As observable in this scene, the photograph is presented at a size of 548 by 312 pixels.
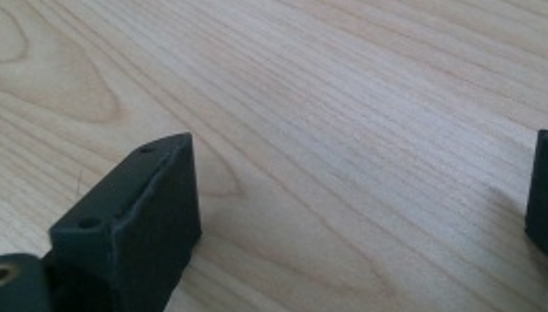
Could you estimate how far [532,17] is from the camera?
12.5 centimetres

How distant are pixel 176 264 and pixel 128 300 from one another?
0.02m

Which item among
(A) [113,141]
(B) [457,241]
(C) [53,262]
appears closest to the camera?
(C) [53,262]

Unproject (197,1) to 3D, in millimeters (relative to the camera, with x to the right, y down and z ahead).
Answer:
(-23, -47, 139)

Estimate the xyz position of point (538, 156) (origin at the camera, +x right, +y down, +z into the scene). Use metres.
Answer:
(0.051, 0.000, 0.082)

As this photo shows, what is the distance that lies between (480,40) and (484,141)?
33 millimetres

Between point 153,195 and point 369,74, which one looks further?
point 369,74

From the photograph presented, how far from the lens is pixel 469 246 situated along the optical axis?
99 mm

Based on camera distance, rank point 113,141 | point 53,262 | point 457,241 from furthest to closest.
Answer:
point 113,141 → point 457,241 → point 53,262

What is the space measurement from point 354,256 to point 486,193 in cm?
3.5

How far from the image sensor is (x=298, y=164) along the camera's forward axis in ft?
0.37

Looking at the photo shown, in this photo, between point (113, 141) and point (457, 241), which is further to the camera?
point (113, 141)

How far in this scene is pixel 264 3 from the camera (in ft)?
0.45

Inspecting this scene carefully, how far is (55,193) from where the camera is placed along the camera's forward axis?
115mm

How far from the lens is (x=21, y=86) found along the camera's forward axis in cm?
13.0

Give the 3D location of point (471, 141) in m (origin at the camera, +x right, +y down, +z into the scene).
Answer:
(0.050, -0.004, 0.110)

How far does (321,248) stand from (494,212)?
0.135ft

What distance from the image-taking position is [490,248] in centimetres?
9.8

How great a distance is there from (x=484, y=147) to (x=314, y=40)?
55 millimetres

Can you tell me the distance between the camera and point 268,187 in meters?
0.11

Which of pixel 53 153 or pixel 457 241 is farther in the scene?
pixel 53 153

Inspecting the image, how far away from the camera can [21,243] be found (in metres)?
0.11
